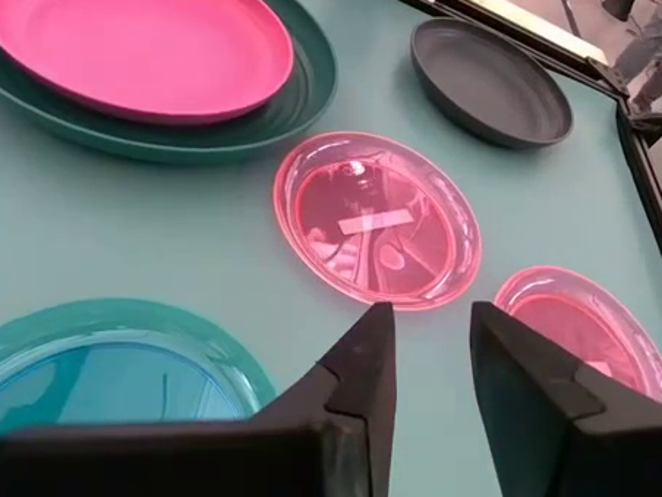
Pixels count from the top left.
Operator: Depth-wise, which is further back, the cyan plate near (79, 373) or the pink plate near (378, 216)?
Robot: The pink plate is further.
